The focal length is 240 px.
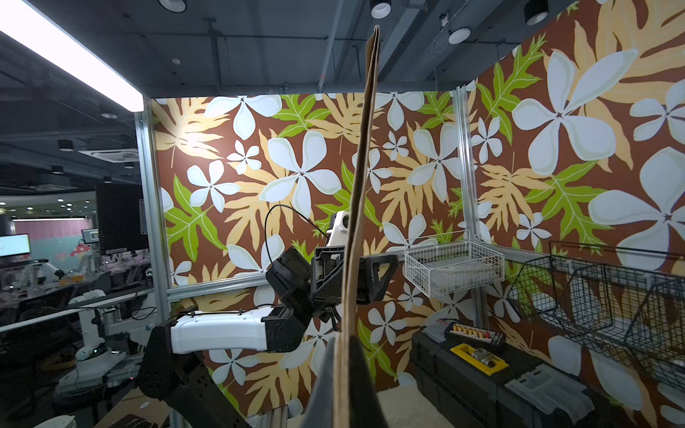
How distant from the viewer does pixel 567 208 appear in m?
0.582

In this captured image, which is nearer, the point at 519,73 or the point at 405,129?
the point at 519,73

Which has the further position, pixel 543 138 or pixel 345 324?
pixel 543 138

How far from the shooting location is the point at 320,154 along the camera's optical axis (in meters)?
0.780

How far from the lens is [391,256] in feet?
1.096

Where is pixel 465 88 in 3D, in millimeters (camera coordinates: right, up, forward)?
(443, 415, 854)

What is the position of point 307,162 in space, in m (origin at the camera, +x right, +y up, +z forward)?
(-0.107, 0.153, 0.772)

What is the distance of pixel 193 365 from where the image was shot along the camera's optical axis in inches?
18.49

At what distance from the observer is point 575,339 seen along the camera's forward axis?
0.601 metres

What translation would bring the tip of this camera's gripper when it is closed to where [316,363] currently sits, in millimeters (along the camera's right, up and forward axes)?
(-82, -411, 695)

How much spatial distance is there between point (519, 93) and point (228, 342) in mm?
894

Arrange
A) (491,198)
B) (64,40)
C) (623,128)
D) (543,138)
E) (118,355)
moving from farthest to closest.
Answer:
(118,355) > (491,198) > (543,138) > (623,128) > (64,40)

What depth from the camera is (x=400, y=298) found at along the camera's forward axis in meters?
0.852

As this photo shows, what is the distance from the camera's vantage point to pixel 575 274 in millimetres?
569

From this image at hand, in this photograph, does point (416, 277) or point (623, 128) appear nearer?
point (623, 128)

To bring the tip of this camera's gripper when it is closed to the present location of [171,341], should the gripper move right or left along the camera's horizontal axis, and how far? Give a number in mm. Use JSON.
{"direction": "left", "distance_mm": 301}

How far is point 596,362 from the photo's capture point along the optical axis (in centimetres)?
56.6

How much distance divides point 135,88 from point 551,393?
1.083 metres

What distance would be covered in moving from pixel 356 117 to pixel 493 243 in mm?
614

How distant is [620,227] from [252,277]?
2.912 ft

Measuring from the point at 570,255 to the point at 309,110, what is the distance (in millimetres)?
799

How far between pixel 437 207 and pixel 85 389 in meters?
1.569

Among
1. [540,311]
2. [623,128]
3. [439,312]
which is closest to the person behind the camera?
[623,128]

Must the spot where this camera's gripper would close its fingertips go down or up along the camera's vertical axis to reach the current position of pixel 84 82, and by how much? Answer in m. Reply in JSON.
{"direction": "up", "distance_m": 0.286}

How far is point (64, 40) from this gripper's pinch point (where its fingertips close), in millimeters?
642

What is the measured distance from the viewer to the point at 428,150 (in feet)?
2.834

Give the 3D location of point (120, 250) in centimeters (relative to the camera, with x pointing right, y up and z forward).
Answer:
(-69.3, -10.8, 75.3)
